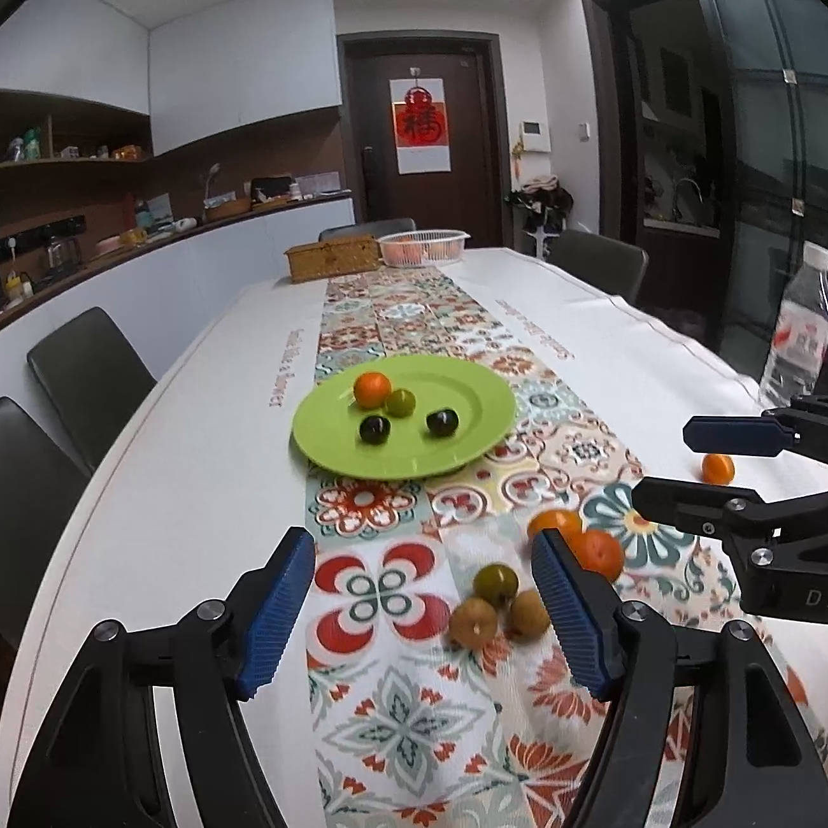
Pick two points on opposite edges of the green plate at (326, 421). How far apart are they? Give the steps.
True size ≈ 21.3 cm
Edge pixels: (292, 429), (515, 405)
Size in the image = √((515 - 292)² + (429 - 405)²) = 224 px
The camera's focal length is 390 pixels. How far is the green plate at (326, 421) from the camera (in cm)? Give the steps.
Depth = focal length × true size / size in the image = 390 × 21.3 / 224 = 37.1 cm
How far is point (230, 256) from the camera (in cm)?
168.1
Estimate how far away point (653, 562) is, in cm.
22.5
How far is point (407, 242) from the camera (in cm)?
94.0
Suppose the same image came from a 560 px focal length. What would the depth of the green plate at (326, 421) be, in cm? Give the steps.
Depth = focal length × true size / size in the image = 560 × 21.3 / 224 = 53.2 cm
